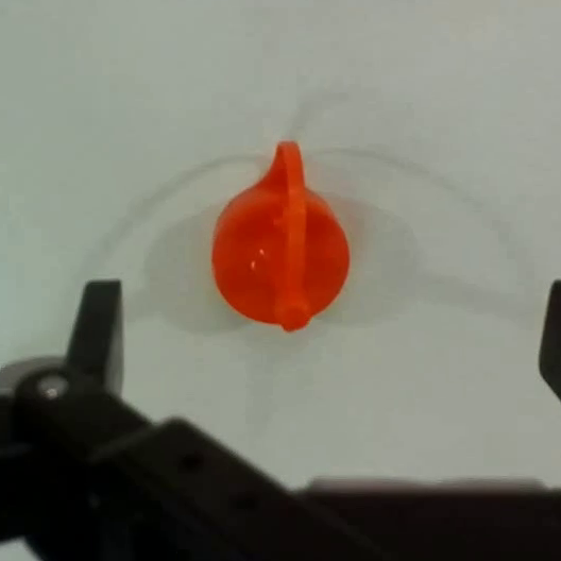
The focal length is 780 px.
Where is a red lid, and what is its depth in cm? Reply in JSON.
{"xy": [277, 252], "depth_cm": 22.5}
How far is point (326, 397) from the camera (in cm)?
26.4
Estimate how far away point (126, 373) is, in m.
0.262
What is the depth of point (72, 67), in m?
0.230
